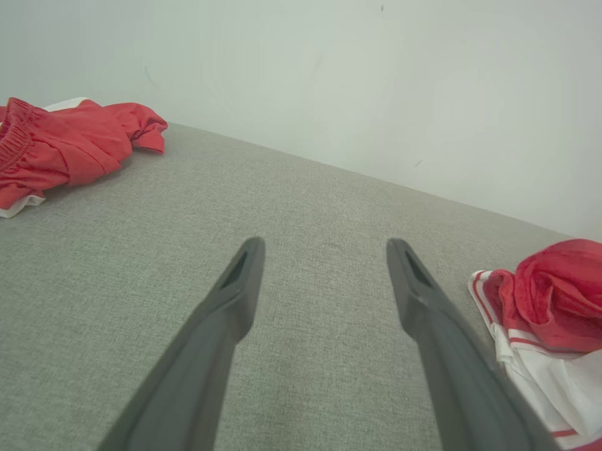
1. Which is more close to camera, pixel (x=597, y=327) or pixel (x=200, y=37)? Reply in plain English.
Weighing pixel (x=597, y=327) against pixel (x=200, y=37) for camera distance, the nearer is pixel (x=597, y=327).
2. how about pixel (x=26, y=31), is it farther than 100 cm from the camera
no
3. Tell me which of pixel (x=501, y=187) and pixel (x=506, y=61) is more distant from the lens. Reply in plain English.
Between pixel (x=501, y=187) and pixel (x=506, y=61), the one lying at greater depth is pixel (x=501, y=187).
